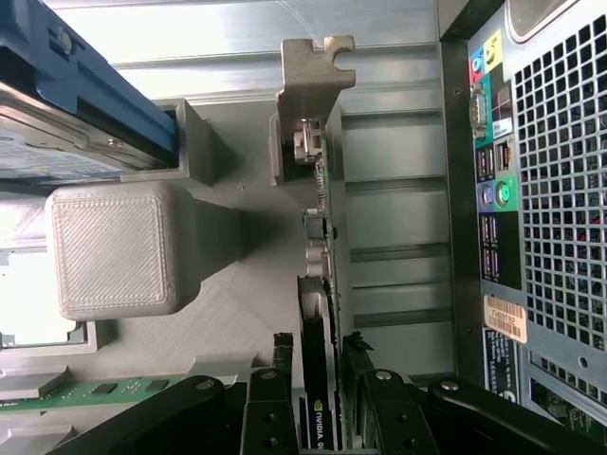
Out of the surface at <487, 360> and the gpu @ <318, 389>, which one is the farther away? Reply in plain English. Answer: I'd go with the surface at <487, 360>.
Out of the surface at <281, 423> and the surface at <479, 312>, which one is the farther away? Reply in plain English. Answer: I'd go with the surface at <479, 312>.
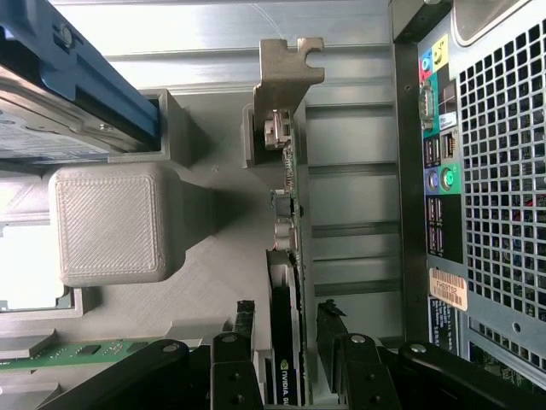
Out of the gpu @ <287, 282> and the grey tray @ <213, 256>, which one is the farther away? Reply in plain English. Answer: I'd go with the grey tray.
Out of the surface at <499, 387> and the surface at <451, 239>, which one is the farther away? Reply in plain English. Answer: I'd go with the surface at <451, 239>.
